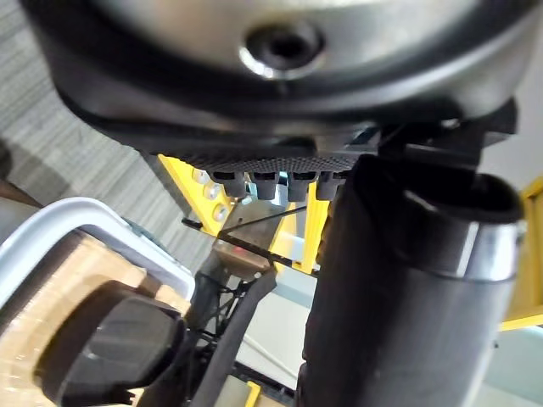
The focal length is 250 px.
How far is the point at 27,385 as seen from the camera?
274mm

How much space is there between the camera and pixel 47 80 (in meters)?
0.648

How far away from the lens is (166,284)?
0.495m

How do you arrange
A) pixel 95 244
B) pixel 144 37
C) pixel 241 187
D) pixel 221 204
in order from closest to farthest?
pixel 144 37, pixel 241 187, pixel 95 244, pixel 221 204

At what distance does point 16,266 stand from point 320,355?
32.7cm

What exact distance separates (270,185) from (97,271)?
0.310 m

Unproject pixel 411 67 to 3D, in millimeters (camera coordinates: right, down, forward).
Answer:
(20, -23, 39)

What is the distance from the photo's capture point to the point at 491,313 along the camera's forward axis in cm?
4.4

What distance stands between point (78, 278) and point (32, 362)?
0.317ft

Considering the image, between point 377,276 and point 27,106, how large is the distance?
918 mm

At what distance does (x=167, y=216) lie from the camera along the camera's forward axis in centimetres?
129.4

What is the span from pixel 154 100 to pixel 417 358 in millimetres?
67

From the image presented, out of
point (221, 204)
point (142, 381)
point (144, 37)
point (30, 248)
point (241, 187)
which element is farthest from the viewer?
point (221, 204)

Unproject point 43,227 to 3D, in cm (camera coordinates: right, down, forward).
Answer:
(-24.5, 0.9, 26.3)

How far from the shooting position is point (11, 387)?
0.844 feet

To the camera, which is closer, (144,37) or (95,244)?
(144,37)

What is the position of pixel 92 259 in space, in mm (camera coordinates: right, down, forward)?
(-227, 49, 309)

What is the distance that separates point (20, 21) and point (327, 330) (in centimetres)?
91.4

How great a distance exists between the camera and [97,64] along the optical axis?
0.041 m

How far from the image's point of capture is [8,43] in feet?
1.801

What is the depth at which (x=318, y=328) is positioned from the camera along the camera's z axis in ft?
0.210

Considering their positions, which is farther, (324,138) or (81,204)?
(81,204)

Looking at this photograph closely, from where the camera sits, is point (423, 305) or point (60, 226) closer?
point (423, 305)
